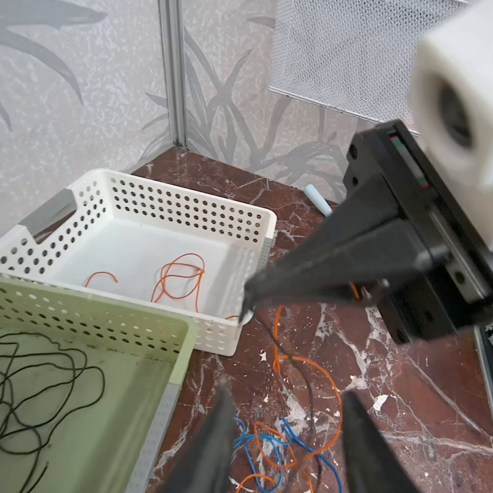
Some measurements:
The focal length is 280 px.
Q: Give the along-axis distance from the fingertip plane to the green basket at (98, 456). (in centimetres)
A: The remaining forward travel before the fingers are even with the green basket at (98, 456) is 9.2 centimetres.
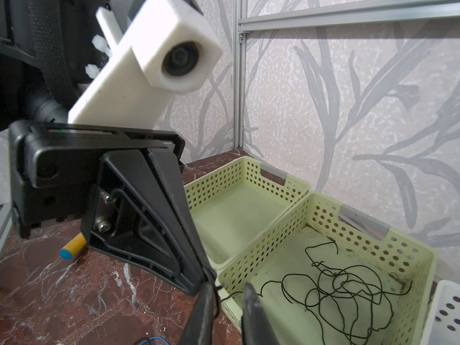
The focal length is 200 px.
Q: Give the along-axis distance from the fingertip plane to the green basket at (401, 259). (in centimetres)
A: The remaining forward travel before the fingers are even with the green basket at (401, 259) is 18.8 centimetres.
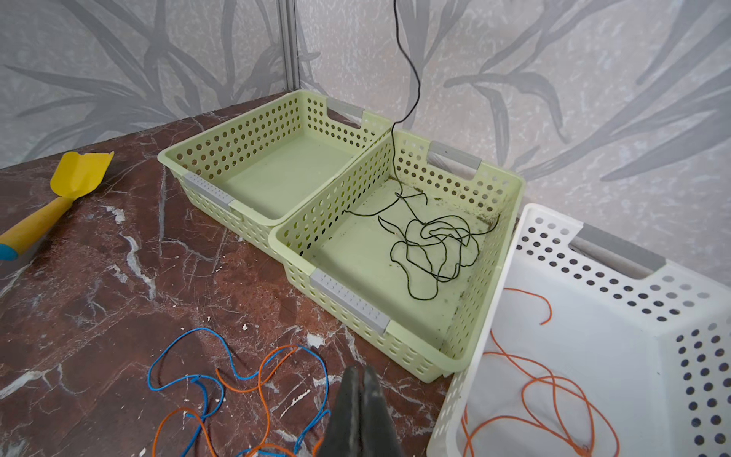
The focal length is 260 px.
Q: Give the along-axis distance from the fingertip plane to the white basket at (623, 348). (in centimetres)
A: The remaining forward travel before the fingers are even with the white basket at (623, 348) is 14.7 centimetres.
